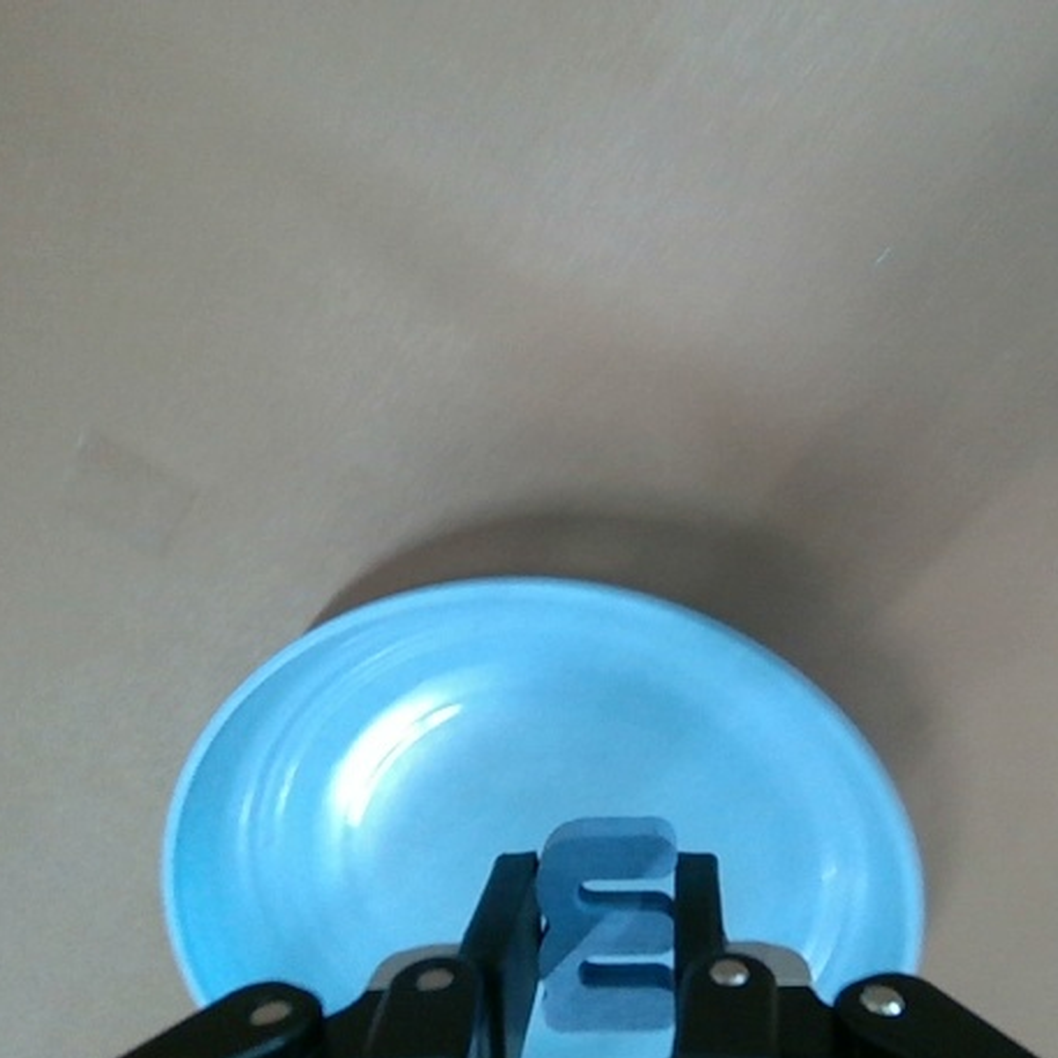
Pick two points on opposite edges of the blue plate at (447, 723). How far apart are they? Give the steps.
True size ≈ 17.9 cm
Opposite edges: (175, 799), (890, 782)
Size in the image = √((890 - 175)² + (799 - 782)²) = 715 px
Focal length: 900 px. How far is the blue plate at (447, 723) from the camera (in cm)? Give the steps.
Distance = focal length × true size / size in the image = 900 × 17.9 / 715 = 22.5 cm
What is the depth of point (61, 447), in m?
0.221
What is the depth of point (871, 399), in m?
0.211
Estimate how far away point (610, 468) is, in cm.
21.9
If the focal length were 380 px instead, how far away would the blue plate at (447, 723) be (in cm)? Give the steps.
Distance = focal length × true size / size in the image = 380 × 17.9 / 715 = 9.5 cm
